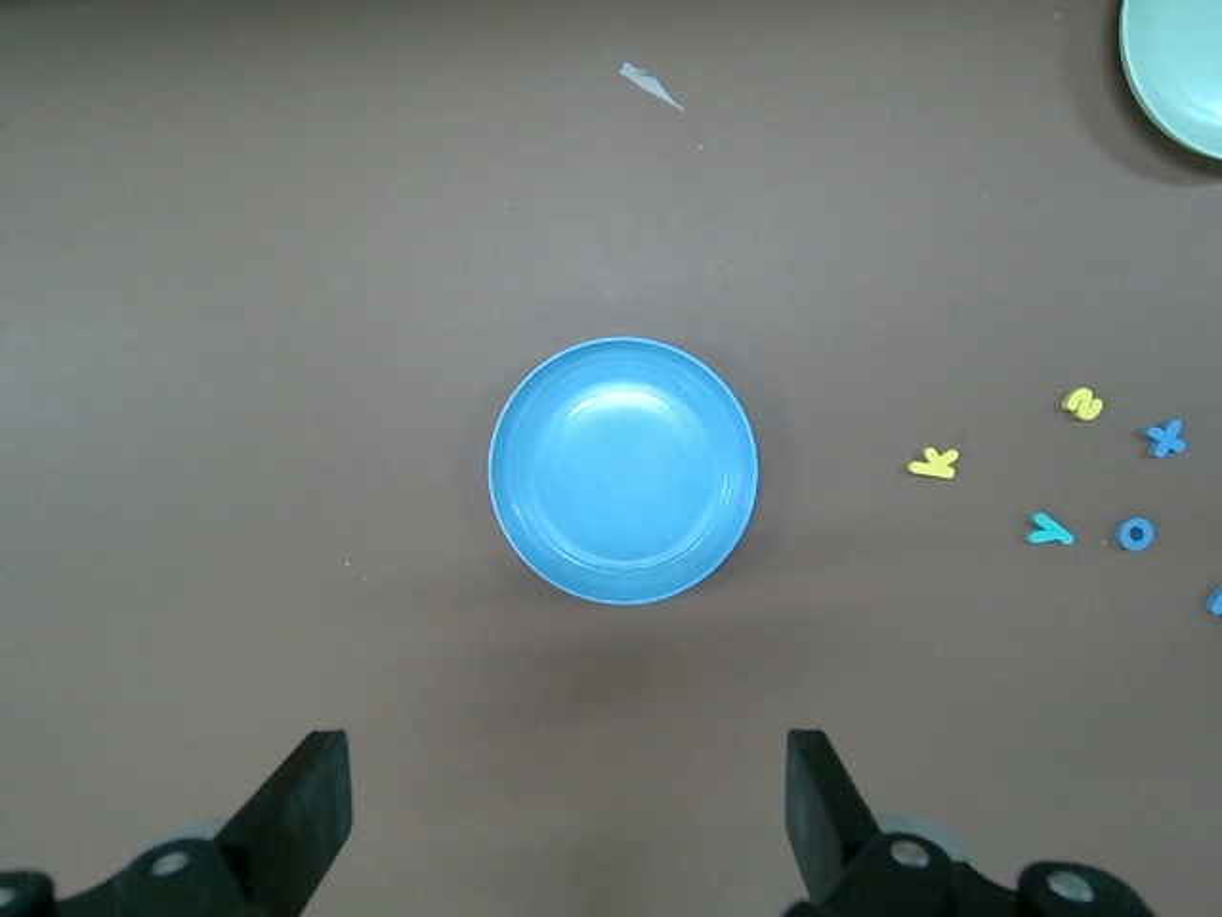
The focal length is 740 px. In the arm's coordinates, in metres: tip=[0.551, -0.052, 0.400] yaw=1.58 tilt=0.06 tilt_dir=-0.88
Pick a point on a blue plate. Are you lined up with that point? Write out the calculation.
Blue plate: at (621, 457)
Spot straight below the gripper: (628, 482)
Offset right in the picture: about -0.006 m
Offset up in the picture: about 0.019 m
Picture right, in the arm's axes = (cos(yaw), sin(yaw)) = (cos(1.58), sin(1.58)) = (-0.009, 1.000)
Picture up, in the arm's axes = (-sin(yaw), cos(yaw)) = (-1.000, -0.009)
Move = offset right * picture right + offset up * picture up = -0.006 * (-0.009, 1.000) + 0.019 * (-1.000, -0.009) = (-0.019, -0.006) m
Target = tip + move = (0.551, -0.052) + (-0.019, -0.006) = (0.532, -0.058) m
Length of the move = sqrt((-0.019)^2 + (-0.006)^2) = 0.01992 m
Lined up (within 0.02 m)? 0.01992 < 0.02, so yes
